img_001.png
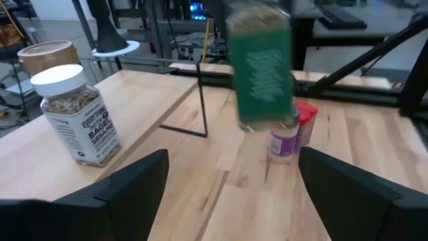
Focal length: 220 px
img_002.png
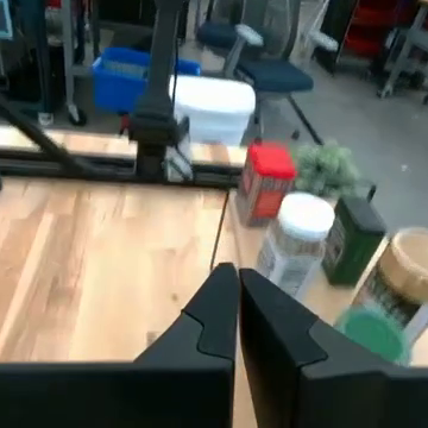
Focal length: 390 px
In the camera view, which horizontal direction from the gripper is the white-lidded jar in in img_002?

right

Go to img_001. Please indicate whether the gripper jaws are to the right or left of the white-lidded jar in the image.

right

